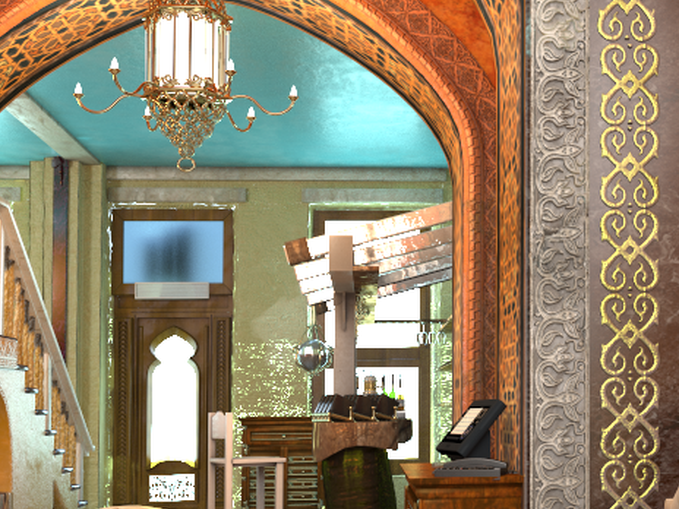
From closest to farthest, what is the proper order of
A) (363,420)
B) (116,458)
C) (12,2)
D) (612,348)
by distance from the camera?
(612,348) → (12,2) → (363,420) → (116,458)

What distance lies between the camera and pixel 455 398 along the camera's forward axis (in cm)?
884

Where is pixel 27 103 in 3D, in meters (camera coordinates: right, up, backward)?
(-3.05, 1.45, -12.95)

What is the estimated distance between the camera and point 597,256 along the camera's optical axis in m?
5.04

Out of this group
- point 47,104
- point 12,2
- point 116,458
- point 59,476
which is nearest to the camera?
point 12,2

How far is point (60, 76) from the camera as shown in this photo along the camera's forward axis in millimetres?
12108

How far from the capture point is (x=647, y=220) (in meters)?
5.05

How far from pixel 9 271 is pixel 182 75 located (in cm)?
453

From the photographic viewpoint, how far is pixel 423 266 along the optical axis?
13.0 m

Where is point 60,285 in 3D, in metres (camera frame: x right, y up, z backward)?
(-3.30, -0.41, -15.54)

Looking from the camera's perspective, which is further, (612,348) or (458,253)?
(458,253)

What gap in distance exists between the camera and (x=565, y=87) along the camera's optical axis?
5010 millimetres

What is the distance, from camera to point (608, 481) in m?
4.92

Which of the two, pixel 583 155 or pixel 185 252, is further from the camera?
pixel 185 252

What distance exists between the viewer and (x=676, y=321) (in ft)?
16.4

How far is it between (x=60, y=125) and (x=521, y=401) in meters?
9.89

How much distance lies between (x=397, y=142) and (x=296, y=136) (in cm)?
117

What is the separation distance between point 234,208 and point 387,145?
7.97 feet

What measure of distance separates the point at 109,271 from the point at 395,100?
17.1 ft

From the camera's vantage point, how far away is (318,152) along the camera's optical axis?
15326mm

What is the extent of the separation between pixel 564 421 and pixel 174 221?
12.0 metres

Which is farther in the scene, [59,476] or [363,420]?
[59,476]

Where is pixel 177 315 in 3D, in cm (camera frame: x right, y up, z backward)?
(-202, -80, -1626)
